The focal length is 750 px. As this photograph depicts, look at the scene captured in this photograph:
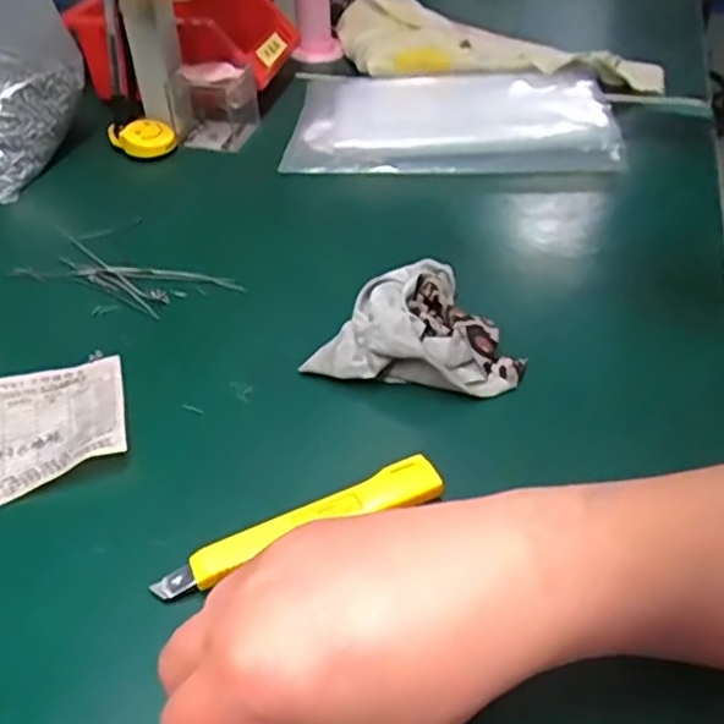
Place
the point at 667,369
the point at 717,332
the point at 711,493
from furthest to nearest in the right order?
the point at 667,369 → the point at 717,332 → the point at 711,493

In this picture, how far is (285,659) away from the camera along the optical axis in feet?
0.66

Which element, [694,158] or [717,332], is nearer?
[717,332]

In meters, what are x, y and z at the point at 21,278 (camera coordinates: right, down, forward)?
(-0.223, -0.055, 0.489)

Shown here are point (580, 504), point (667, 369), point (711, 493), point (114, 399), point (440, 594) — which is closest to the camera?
point (440, 594)

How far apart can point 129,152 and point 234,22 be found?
0.22 m

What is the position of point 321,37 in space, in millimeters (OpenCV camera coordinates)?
(-43, -344, 791)

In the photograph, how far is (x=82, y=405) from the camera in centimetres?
39.0

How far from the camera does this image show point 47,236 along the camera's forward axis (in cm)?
53.3

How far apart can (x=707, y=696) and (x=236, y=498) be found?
0.678 ft

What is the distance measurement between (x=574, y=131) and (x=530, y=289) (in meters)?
0.13

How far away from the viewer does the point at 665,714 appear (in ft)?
0.86

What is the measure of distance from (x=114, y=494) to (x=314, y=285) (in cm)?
29.0

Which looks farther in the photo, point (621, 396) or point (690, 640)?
point (621, 396)

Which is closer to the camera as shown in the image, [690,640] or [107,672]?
[690,640]

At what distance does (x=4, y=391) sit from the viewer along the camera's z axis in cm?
40.4

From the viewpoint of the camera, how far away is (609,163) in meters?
0.56

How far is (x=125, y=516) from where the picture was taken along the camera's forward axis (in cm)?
33.9

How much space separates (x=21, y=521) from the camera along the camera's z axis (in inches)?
13.27

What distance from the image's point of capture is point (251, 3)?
718 mm

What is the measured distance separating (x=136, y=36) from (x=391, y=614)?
549mm

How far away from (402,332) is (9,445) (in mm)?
208

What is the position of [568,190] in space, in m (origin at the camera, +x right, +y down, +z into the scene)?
(0.154, -0.129, 0.559)
